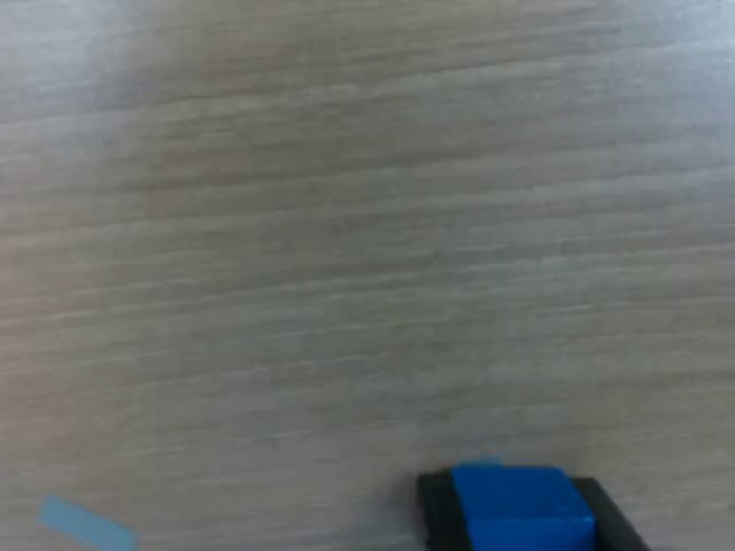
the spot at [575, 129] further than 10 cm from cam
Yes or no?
Yes
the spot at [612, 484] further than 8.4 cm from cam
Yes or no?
Yes
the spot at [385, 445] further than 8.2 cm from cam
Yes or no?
Yes
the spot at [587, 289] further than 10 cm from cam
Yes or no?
Yes
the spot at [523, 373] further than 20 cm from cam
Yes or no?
No
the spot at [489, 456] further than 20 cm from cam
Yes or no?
No
